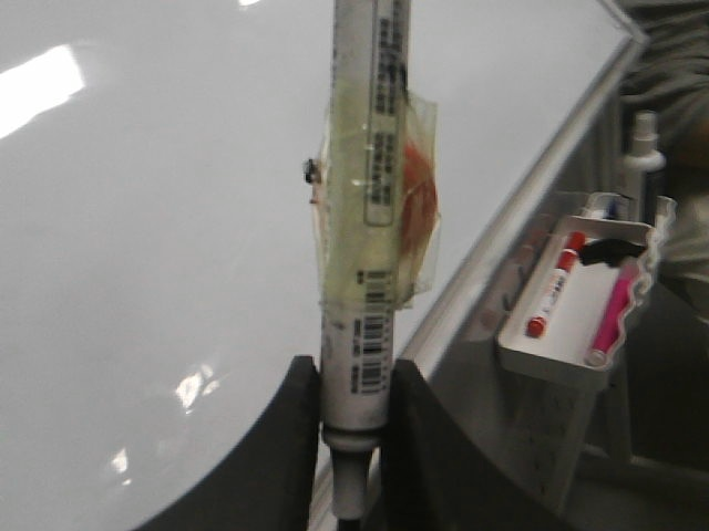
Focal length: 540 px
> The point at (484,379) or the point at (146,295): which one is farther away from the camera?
The point at (484,379)
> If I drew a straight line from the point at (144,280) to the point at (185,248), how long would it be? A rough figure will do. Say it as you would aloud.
Twenty-two millimetres
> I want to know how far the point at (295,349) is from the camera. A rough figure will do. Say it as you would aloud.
Two hundred twenty-eight millimetres
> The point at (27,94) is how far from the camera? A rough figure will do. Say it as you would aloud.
Two hundred nineteen millimetres
